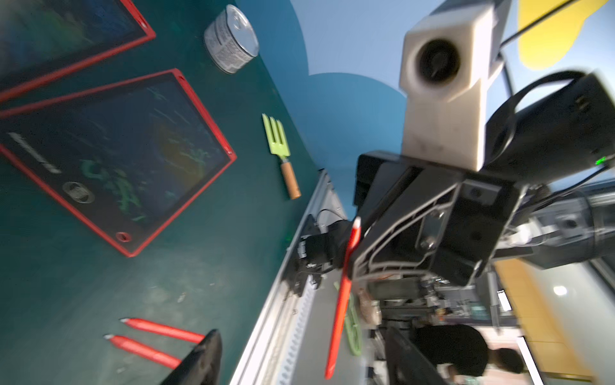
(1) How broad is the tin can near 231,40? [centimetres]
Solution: 9.0 centimetres.
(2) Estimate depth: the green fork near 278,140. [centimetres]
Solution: 49.1 centimetres.
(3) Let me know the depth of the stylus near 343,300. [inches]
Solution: 5.0 inches.
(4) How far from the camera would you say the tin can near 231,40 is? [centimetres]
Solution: 34.8 centimetres.
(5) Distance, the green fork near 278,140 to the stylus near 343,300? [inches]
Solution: 16.6 inches.
